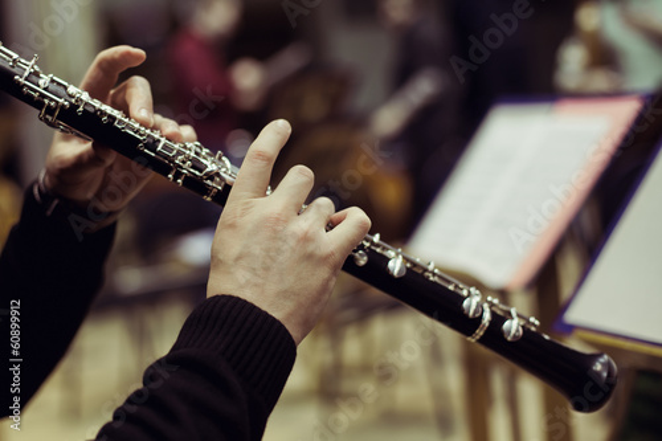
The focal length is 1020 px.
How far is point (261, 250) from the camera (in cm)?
73.3
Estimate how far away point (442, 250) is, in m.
1.328
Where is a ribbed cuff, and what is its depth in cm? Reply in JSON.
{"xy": [242, 342], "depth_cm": 72.0}
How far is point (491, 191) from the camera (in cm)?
130.8
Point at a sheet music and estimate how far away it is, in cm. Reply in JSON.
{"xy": [520, 187], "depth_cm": 126.2}
